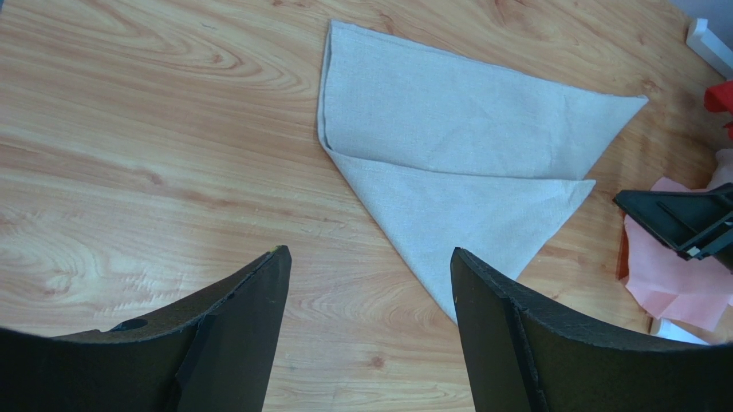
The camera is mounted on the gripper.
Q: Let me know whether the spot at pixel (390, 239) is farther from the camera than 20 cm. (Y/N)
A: Y
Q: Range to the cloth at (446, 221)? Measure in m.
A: That's 0.417 m.
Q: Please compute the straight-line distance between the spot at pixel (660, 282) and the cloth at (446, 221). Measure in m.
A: Roughly 0.373 m in a straight line.
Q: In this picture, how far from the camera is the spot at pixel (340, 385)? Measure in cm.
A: 36.9 cm, roughly.
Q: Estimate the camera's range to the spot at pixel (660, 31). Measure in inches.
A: Estimated at 23.2 in.
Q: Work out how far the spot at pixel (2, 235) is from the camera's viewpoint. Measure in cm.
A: It's roughly 26.0 cm from the lens.
